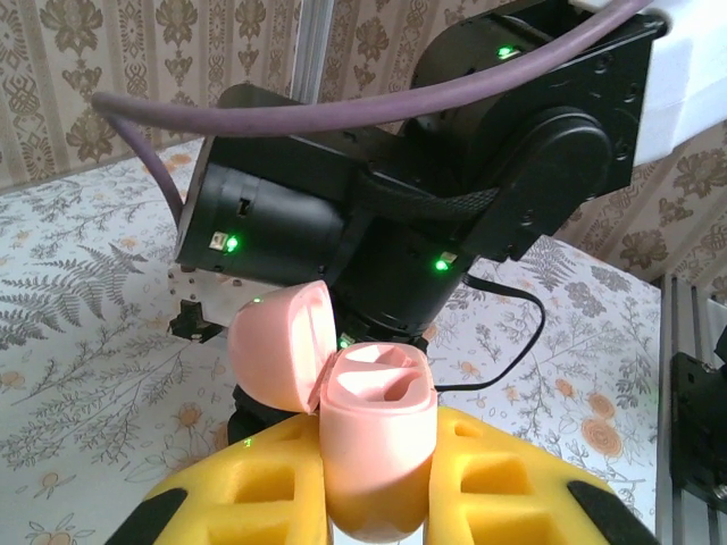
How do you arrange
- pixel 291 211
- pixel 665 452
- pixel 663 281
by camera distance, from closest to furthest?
pixel 291 211 < pixel 665 452 < pixel 663 281

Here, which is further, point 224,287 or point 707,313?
point 707,313

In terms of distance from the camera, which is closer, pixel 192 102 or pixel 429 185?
pixel 429 185

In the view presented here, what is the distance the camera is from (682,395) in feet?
1.56

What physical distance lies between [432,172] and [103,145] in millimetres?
587

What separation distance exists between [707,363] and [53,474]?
0.66 metres

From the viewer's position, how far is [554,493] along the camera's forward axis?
0.197 feet

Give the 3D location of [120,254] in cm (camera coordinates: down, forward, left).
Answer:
(-1.9, 45.2, 25.3)

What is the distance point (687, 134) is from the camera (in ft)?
0.54

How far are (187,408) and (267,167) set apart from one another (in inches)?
10.32

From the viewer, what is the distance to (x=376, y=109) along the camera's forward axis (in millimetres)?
112

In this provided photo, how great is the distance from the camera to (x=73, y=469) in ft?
0.96

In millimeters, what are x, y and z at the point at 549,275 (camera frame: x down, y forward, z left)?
(3, 615, -253)

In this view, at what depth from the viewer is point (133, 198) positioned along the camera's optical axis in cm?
53.1

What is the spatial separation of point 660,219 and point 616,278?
0.12 m

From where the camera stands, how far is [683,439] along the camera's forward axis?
0.43 meters

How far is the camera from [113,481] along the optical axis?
0.955ft

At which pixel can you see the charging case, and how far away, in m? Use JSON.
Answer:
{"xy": [374, 449], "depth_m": 0.067}
